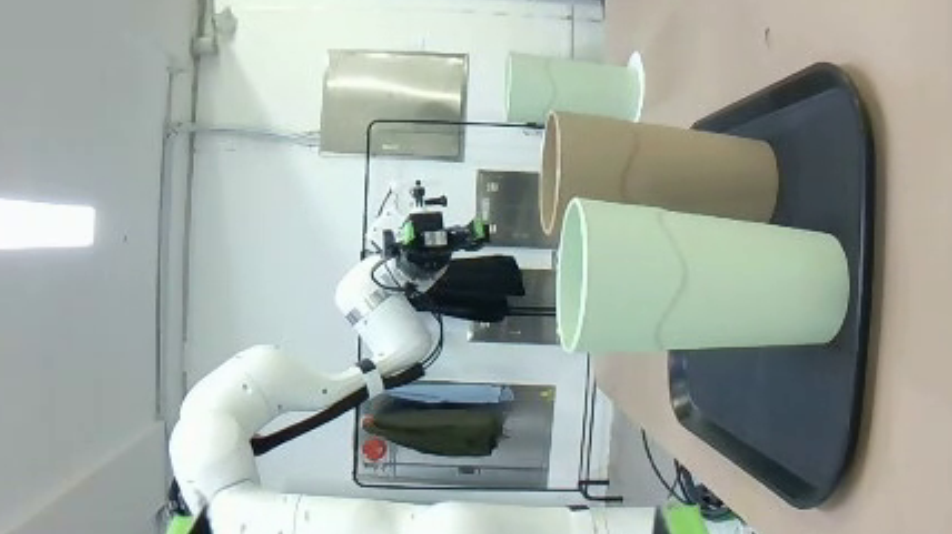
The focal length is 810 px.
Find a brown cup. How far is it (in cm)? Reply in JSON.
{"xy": [608, 159], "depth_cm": 50.4}
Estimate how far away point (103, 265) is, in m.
3.521
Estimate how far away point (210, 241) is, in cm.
447.7
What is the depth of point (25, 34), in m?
2.649
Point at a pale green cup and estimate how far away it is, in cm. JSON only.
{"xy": [652, 279], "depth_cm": 40.3}
